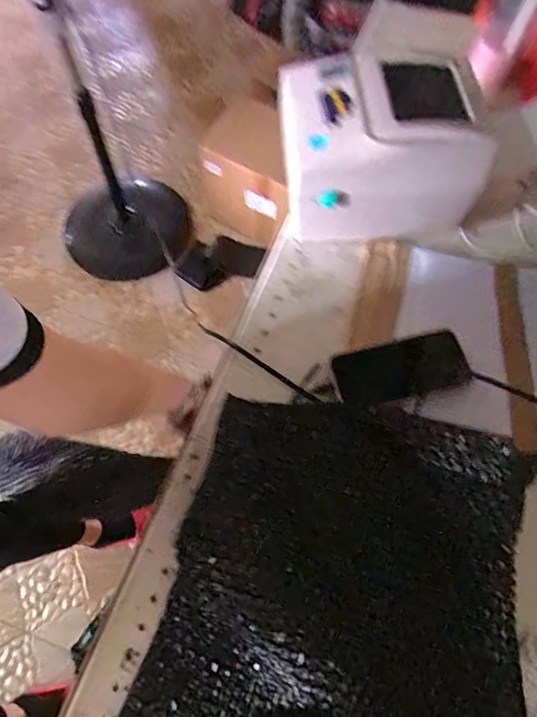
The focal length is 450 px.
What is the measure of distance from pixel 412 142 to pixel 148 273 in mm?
1172

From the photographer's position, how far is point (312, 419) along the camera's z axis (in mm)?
468

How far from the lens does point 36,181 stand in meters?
1.68

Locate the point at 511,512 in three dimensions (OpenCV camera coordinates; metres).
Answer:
(0.213, 0.135, 0.398)

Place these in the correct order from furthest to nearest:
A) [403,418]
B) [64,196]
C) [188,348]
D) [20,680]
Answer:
[64,196]
[188,348]
[20,680]
[403,418]

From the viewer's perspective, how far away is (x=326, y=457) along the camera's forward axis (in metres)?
0.45

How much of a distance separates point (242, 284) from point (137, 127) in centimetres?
93.8

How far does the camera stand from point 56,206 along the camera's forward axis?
162.1 centimetres

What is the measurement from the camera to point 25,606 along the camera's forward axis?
1.09 m

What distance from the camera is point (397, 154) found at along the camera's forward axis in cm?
47.8

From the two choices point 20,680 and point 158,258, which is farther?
point 158,258

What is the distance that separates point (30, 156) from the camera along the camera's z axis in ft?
5.68

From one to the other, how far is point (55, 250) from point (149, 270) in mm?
359

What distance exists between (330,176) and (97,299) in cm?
121.6

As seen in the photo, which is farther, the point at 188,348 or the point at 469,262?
the point at 188,348

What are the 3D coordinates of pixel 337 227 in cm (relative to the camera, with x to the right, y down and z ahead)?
(8.4, -15.9, 55.8)

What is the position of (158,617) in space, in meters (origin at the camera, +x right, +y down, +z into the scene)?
(-0.101, 0.238, 0.408)

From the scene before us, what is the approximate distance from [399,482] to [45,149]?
186.6cm

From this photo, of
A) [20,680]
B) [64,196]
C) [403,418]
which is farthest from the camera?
[64,196]

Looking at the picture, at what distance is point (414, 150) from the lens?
471 mm

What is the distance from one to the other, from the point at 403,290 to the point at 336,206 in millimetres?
127

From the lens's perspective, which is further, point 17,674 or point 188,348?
point 188,348

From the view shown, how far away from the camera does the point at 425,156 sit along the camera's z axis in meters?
0.47
